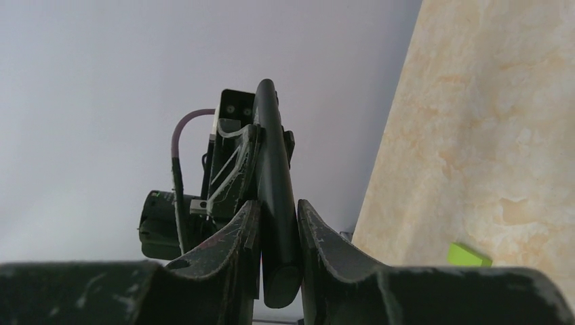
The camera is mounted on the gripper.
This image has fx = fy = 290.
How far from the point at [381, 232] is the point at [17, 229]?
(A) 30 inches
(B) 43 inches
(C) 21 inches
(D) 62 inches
A
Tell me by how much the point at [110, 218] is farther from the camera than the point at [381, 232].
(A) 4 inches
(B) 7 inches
A
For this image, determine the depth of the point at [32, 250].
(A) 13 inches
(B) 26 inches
B
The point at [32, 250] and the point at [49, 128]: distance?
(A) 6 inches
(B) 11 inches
B
